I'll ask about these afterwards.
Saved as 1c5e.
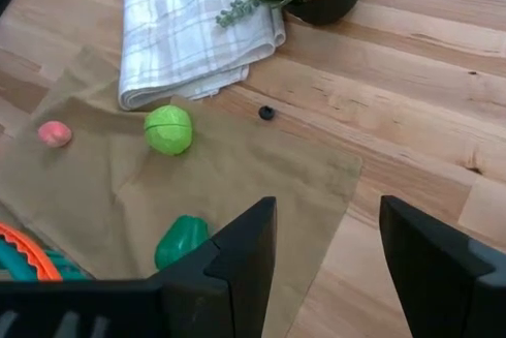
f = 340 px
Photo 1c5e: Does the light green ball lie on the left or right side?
Left.
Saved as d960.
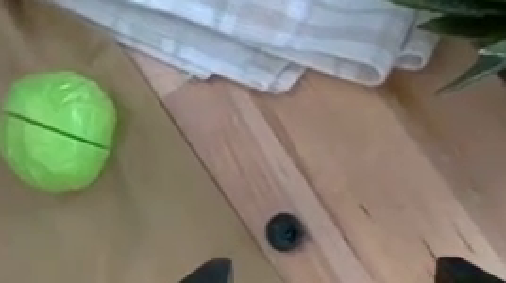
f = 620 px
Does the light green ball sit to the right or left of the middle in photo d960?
Left.
